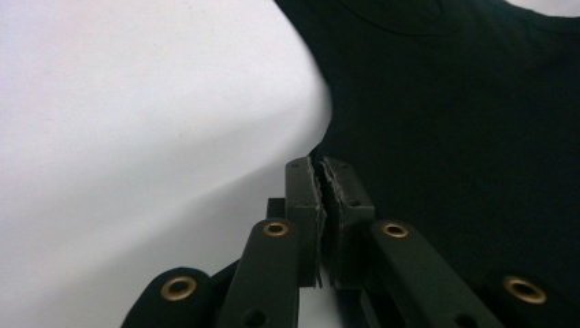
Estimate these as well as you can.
Let me know the depth of the point at (387, 313). Answer in inches. -> around 2.6 in
Say the depth of the board at (137, 137). Answer in inches. -> around 5.4 in
depth from camera for the point at (524, 261)
Answer in inches. -> around 5.2 in
What's the camera depth reading for the point at (532, 230), in inches? -> around 6.0 in
